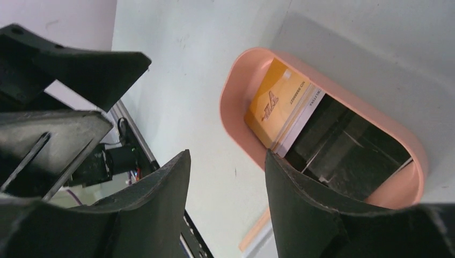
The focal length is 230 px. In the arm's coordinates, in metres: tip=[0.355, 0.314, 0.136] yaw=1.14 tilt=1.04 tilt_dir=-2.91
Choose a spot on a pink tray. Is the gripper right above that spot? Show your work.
Pink tray: at (398, 193)
Spot straight below the gripper: (307, 135)
Error right in the image ~ 0.076 m
Error up in the image ~ -0.036 m
Image right, in the arm's axes = (cos(yaw), sin(yaw)) = (cos(1.14), sin(1.14)) = (0.418, 0.909)
Image up, in the arm's axes = (-sin(yaw), cos(yaw)) = (-0.909, 0.418)
Move = error right * image right + error up * image up = 0.076 * (0.418, 0.909) + (-0.036) * (-0.909, 0.418) = (0.064, 0.054) m
Goal = tip + move = (0.355, 0.314) + (0.064, 0.054) = (0.419, 0.368) m
Distance to move = sqrt(0.064**2 + 0.054**2) = 0.084 m
Lined up (within 0.02 m)? 0.084 >= 0.02, so no
